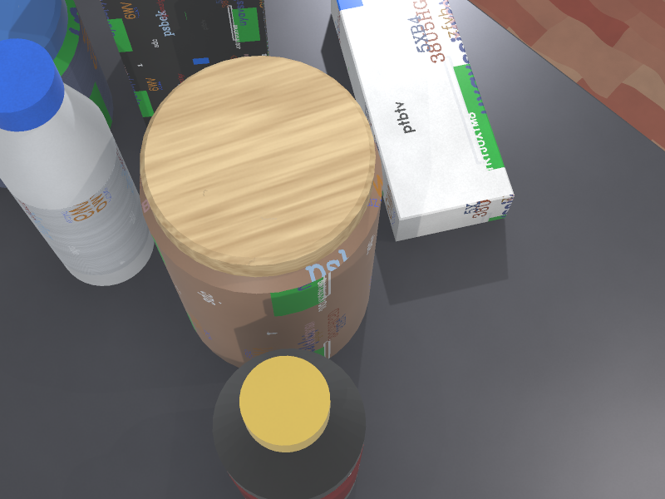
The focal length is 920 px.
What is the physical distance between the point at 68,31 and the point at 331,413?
213 millimetres

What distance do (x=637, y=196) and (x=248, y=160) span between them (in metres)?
0.237

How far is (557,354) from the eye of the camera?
43.7 cm

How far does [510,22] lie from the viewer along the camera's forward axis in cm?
125.1

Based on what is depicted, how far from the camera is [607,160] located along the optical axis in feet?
1.562

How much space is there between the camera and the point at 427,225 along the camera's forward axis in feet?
1.471

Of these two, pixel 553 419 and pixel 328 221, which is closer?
pixel 328 221

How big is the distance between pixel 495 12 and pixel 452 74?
844 millimetres

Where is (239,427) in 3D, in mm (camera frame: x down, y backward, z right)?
(62, -321, -32)

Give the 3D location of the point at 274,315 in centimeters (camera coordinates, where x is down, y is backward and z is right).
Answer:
(2.5, -34.6, -2.2)

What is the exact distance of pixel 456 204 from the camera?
437mm

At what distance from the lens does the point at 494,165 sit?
0.444m

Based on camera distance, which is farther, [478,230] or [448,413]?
[478,230]

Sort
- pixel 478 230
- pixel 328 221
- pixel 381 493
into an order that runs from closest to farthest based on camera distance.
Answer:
pixel 328 221 → pixel 381 493 → pixel 478 230

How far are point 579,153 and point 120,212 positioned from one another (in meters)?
0.236

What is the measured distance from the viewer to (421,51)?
1.537 feet

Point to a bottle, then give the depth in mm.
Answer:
(68, 170), 348 mm

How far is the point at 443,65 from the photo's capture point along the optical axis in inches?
18.32
